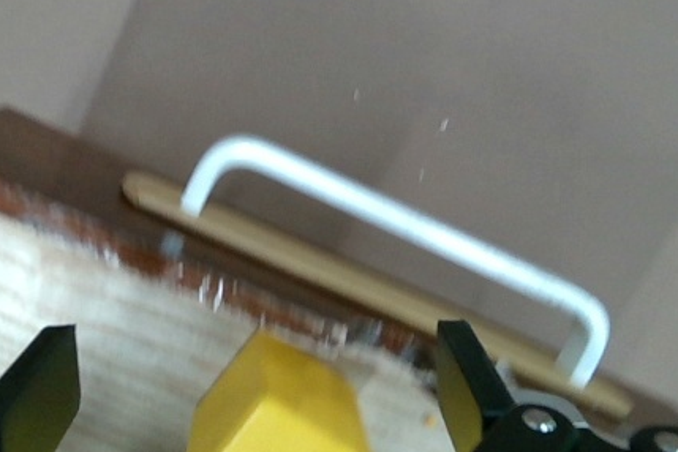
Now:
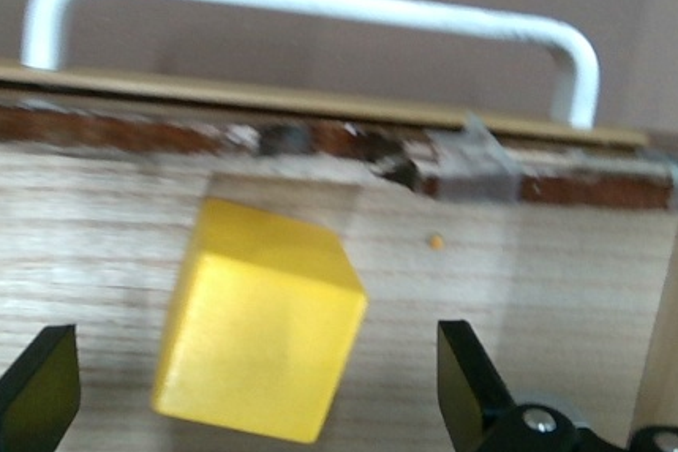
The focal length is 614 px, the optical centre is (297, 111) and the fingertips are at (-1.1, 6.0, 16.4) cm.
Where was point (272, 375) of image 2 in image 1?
out of view
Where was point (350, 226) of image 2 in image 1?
[366, 385]
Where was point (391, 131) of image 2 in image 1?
[440, 353]
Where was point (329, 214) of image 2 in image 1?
[354, 369]
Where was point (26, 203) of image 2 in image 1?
[122, 284]
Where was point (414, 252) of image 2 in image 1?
[410, 422]
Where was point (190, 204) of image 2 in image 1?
[248, 327]
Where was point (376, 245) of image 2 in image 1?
[382, 407]
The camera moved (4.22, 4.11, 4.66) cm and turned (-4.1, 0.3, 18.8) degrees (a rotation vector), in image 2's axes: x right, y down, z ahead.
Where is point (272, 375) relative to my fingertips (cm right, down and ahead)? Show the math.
In image 1: out of view, so can't triangulate
Depth by eye ~ 17.1 cm
Right of the camera = (x - centre x) * depth / focal length = (272 - 297) * 17.1 / 614 = -0.7 cm
Down from the camera = (y - centre y) * depth / focal length = (375 - 111) * 17.1 / 614 = 7.4 cm
From the fingertips = (right, down, depth) - fingertips = (-0.7, 7.4, 17.1) - (-1.1, 6.0, 16.4) = (0.4, 1.4, 0.7) cm
Would closing now pinch that exact spot? maybe
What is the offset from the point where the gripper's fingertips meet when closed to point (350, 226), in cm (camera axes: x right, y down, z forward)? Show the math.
In image 1: (366, 385)
Lens distortion: small
Corrected for the turn = (366, 385) rotated by (4.1, -0.3, -18.8) degrees = (436, 300)
Disparity in x = 436 - 350 = 86 px
Pixels from centre = 436 - 297 = 139 px
Depth = (focal length * move right - pixels from centre * move ahead) / disparity = (614 * 4.22 - 139 * 4.66) / 86 = (2591.08 - 647.74) / 86 = 1943.34 / 86 = 22.6 cm
Right of the camera = (x - centre x) * depth / focal length = (350 - 297) * 22.6 / 614 = 2.0 cm
Down from the camera = (y - centre y) * depth / focal length = (226 - 111) * 22.6 / 614 = 4.2 cm
From the fingertips = (right, down, depth) - fingertips = (2.0, 4.2, 22.6) - (-1.1, 6.0, 16.4) = (3.1, -1.8, 6.2) cm
Would closing now pinch that exact spot? no
